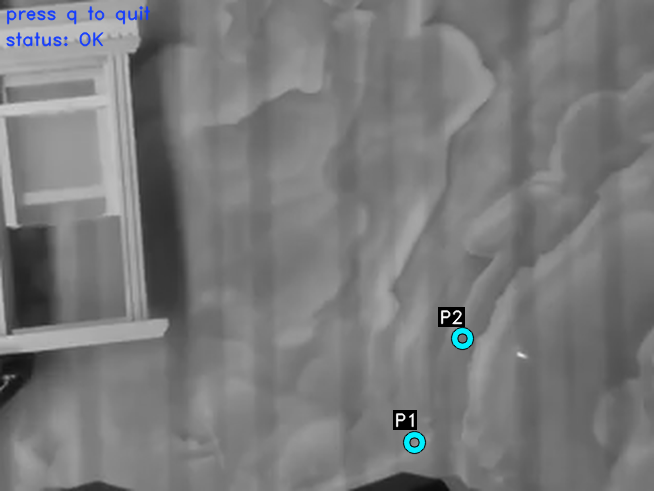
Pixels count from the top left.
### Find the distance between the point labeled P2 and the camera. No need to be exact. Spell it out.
Forty-three centimetres.

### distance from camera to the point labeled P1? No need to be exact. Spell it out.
Forty-three centimetres.

